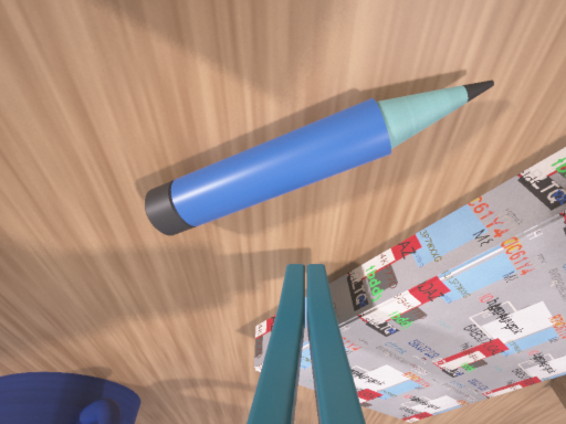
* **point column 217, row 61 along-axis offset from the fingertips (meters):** 0.008
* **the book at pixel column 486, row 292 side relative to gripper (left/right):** right
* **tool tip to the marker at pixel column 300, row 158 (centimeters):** 5.8
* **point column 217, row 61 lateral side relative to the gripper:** left
